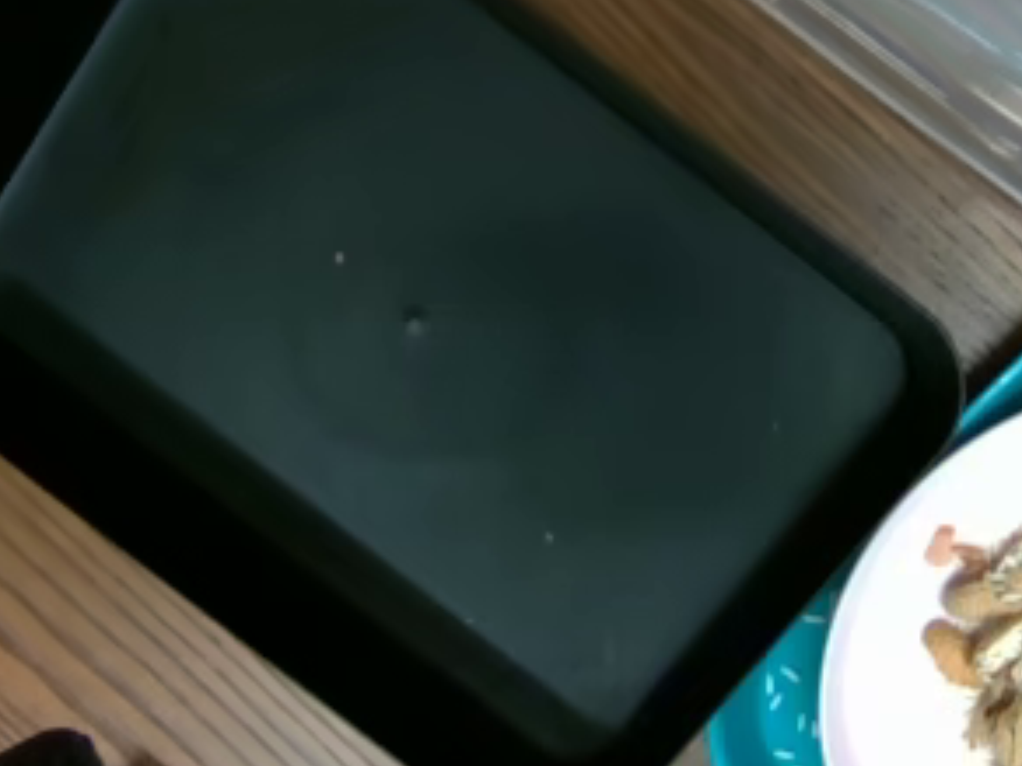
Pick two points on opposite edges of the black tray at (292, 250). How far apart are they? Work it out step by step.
Physical span ≈ 19.5 cm
Opposite edges: (163, 574), (573, 47)
Span in the image = √((573 − 163)² + (574 − 47)²) = 668 px
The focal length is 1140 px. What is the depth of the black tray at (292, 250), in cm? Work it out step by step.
Distance = focal length × physical span / span in the image = 1140 × 19.5 / 668 = 33.3 cm
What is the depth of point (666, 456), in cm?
33.3
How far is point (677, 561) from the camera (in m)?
0.338
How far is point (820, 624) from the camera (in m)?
0.335
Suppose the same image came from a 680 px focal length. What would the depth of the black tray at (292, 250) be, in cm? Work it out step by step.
Distance = focal length × physical span / span in the image = 680 × 19.5 / 668 = 19.9 cm
